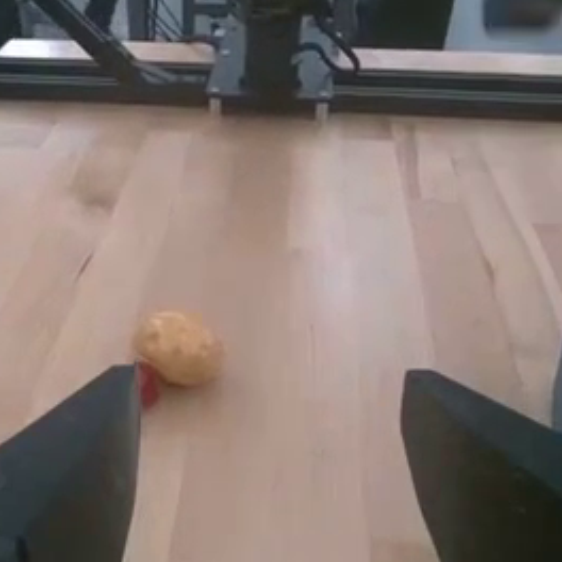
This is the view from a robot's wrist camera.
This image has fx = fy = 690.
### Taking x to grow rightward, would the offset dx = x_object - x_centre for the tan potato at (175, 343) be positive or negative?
negative

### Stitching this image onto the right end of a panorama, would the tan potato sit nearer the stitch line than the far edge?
yes

